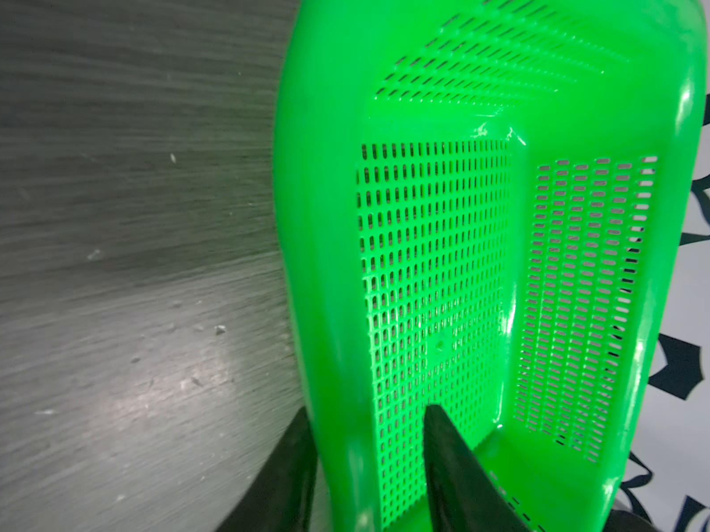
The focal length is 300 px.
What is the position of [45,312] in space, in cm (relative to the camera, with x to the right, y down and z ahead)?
(-10.6, 1.5, 10.8)

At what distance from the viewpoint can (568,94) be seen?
18.3cm

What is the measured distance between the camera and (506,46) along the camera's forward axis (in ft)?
0.38

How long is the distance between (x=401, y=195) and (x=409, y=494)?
0.20 meters

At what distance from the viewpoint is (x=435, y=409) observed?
84 mm

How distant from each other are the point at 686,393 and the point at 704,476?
0.454 ft

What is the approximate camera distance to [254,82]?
124 millimetres

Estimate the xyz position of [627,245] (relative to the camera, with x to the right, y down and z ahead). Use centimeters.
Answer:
(19.7, -1.4, 20.6)

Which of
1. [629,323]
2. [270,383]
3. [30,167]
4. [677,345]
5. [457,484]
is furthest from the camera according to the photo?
[677,345]

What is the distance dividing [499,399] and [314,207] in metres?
0.31

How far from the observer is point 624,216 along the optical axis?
20.3 centimetres

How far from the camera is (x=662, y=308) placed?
0.21 m

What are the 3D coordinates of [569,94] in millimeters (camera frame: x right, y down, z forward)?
(139, -104, 183)

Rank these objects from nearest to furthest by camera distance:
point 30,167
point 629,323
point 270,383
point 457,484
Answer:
point 457,484, point 30,167, point 270,383, point 629,323

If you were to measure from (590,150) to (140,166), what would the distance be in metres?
0.27

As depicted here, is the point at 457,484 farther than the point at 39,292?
No

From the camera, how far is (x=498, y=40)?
0.11 metres

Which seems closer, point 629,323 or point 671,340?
point 629,323

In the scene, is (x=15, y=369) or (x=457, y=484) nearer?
(x=457, y=484)

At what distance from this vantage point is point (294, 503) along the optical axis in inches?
2.50

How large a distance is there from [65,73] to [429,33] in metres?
0.12

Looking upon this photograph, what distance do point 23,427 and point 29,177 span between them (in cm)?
8.2

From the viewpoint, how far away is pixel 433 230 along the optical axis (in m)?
0.19
